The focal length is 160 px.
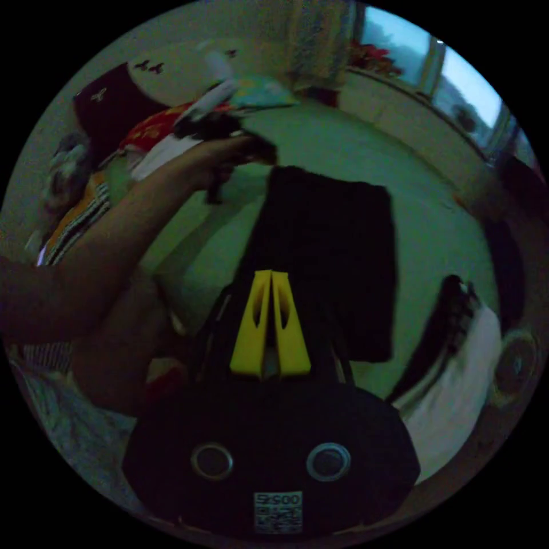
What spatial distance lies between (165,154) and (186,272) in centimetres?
49.9

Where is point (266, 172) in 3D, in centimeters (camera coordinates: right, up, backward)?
(-2.8, 33.9, -45.1)

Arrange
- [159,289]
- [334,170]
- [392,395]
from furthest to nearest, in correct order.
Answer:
[334,170] > [159,289] > [392,395]

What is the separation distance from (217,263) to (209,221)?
0.129 meters

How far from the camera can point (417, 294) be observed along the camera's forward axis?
0.324 metres

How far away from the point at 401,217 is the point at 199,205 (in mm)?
634

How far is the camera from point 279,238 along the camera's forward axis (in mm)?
343

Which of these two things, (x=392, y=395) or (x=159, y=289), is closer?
(x=392, y=395)

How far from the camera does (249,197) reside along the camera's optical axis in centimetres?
41.0

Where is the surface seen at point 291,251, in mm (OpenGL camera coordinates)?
(35, 59, -338)

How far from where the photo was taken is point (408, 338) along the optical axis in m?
0.288

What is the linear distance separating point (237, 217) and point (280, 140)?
488 mm

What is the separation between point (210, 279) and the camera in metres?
0.333

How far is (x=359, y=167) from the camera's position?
494 millimetres

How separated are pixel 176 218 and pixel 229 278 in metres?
0.264

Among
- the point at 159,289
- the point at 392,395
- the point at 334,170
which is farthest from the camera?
the point at 334,170

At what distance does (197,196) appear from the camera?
0.418 m

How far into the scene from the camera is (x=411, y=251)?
367 mm

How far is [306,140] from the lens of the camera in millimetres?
558

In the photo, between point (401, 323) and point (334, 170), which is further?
point (334, 170)

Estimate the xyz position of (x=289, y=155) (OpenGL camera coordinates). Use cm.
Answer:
(5.2, 45.8, -49.7)

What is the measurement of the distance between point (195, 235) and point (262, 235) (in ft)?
0.582
